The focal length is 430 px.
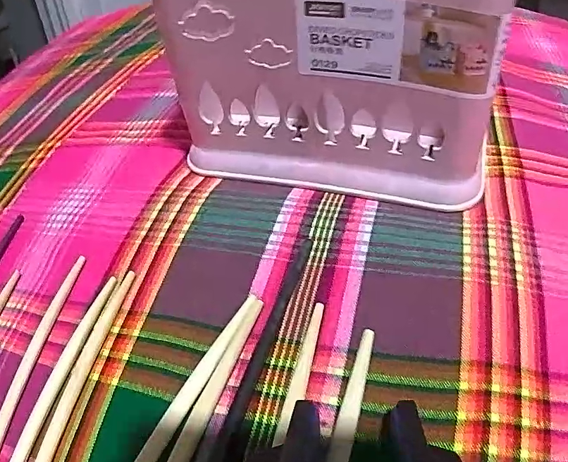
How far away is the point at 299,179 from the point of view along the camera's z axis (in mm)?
195

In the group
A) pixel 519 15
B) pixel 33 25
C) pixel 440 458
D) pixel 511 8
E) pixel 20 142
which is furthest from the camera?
pixel 33 25

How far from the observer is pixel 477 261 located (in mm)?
153

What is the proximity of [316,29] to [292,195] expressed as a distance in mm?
74

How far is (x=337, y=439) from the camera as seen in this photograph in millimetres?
114

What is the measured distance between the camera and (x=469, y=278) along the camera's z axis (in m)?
0.148

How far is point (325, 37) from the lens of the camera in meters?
0.146

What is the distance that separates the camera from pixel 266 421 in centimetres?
12.2

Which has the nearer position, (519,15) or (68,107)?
(68,107)

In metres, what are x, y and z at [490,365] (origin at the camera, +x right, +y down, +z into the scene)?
(0.065, 0.042, 0.122)

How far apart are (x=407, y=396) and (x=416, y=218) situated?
0.259 ft

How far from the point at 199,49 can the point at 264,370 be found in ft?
0.424

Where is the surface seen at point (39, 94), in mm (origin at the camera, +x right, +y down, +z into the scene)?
(-238, -140, 358)

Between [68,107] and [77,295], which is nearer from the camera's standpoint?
[77,295]

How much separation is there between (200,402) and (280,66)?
0.125 m

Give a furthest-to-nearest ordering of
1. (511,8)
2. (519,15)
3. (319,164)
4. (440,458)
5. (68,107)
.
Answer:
(519,15)
(68,107)
(319,164)
(511,8)
(440,458)

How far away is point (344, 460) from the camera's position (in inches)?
4.31

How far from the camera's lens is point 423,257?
158 millimetres

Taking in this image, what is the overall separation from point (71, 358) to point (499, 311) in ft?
0.521

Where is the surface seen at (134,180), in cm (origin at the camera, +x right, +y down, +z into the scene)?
(-7.9, -2.8, 21.9)

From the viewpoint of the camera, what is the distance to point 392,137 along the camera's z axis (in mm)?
168

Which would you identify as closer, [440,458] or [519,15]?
[440,458]

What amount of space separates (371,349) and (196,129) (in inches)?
5.20
